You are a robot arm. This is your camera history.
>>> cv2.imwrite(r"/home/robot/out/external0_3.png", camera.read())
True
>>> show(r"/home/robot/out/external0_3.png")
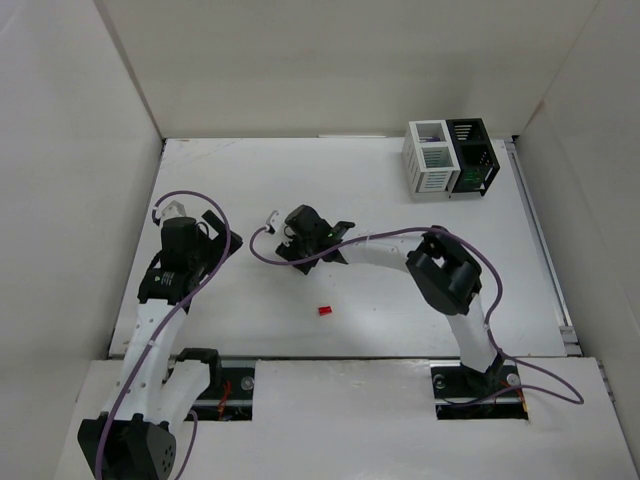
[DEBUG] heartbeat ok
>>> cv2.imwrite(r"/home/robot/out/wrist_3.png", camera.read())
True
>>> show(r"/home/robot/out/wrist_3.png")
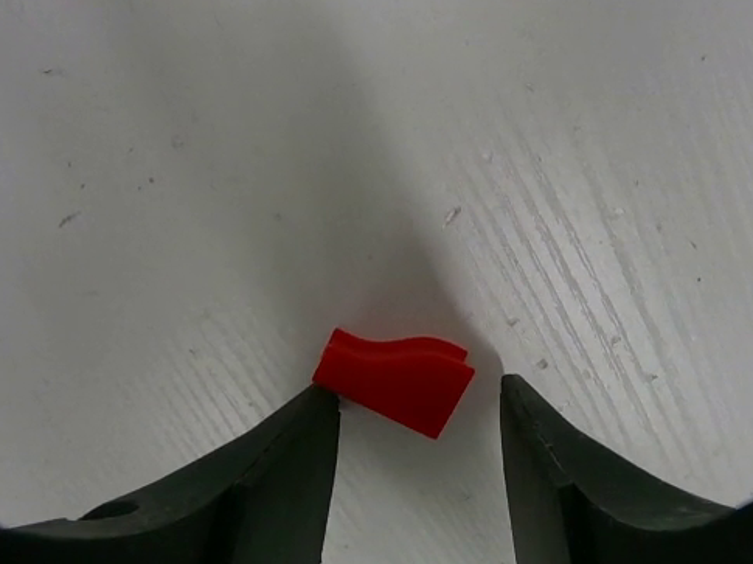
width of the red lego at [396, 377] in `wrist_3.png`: 0.8 in.
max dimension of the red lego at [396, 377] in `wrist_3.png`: 1.3 in.
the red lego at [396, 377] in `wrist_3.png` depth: 5.5 in.
